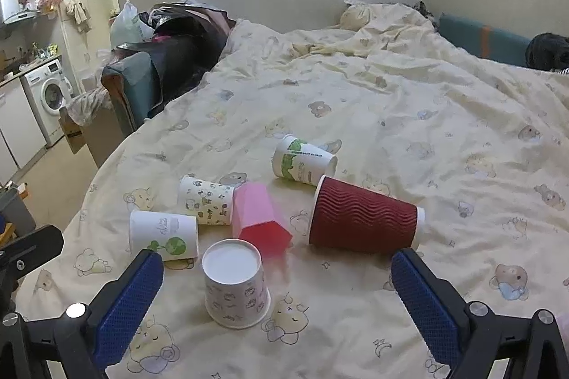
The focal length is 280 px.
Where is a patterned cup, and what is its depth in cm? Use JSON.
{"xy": [206, 203], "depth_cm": 34.8}
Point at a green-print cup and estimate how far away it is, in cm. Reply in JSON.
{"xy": [303, 161], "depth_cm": 40.2}
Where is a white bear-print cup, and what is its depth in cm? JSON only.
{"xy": [236, 285], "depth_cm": 21.5}
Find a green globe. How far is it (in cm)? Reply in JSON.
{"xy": [163, 235], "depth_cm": 29.6}
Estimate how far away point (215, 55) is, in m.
1.201
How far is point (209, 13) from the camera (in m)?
1.245
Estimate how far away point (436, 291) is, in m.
0.074
